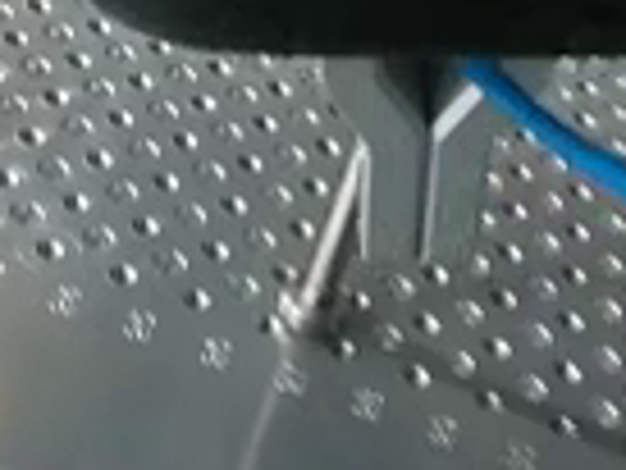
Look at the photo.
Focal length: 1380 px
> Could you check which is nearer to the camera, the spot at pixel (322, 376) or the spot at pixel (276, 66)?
The spot at pixel (322, 376), it seems.
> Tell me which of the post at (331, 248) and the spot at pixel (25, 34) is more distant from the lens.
The spot at pixel (25, 34) is deeper.
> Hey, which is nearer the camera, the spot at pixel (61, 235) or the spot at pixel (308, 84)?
The spot at pixel (61, 235), I think.
